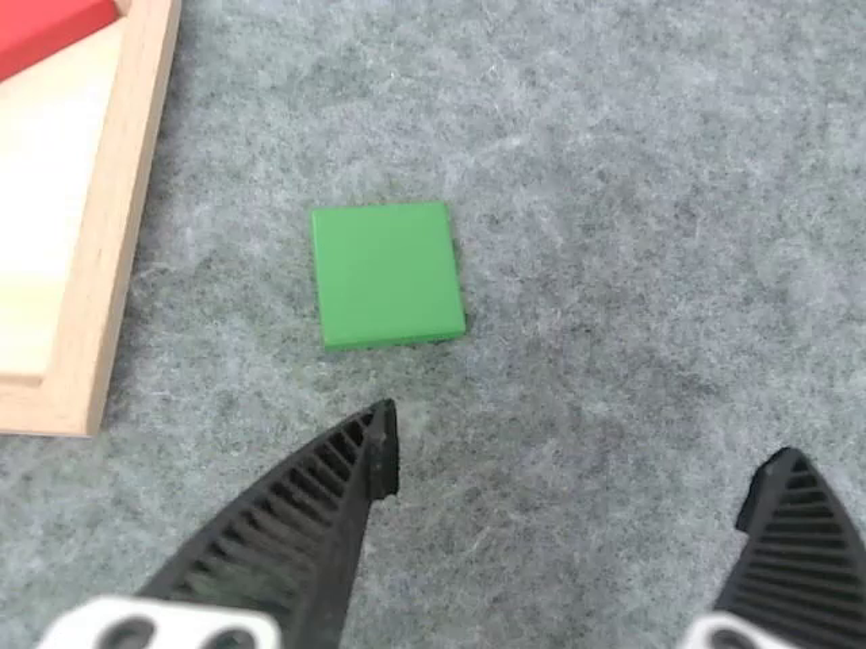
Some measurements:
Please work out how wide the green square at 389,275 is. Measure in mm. 36 millimetres
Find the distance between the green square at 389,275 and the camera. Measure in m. 0.156 metres
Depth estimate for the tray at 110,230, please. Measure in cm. 14.5 centimetres
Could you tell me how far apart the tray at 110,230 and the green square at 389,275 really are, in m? 0.066 metres
